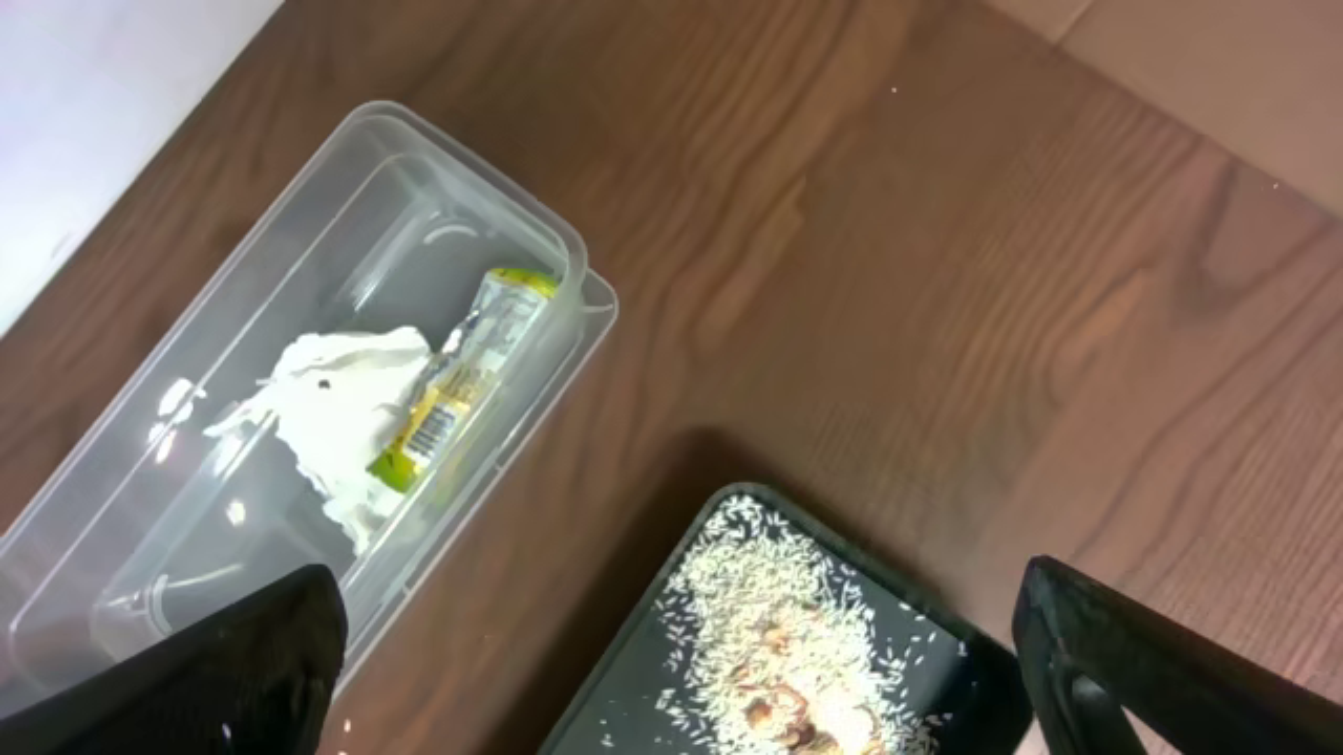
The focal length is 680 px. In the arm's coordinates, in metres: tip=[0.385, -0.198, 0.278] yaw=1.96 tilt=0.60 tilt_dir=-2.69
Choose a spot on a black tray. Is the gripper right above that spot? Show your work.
Black tray: at (962, 682)
Where the gripper would land: (688, 525)
Error right in the picture ≈ 0.147 m
Error up in the picture ≈ -0.082 m
Picture right, in the arm's axes = (cos(yaw), sin(yaw)) = (cos(1.96), sin(1.96)) = (-0.379, 0.925)
Picture up, in the arm's axes = (-sin(yaw), cos(yaw)) = (-0.925, -0.379)
Move = error right × picture right + error up × picture up = 0.147 × (-0.379, 0.925) + (-0.082) × (-0.925, -0.379) = (0.020, 0.167) m
Goal = tip + move = (0.385, -0.198) + (0.020, 0.167) = (0.405, -0.031) m
Length of the move = √(0.020² + 0.167²) = 0.168 m
Lined up (within 0.02 m)? 0.168 ≥ 0.02, so no
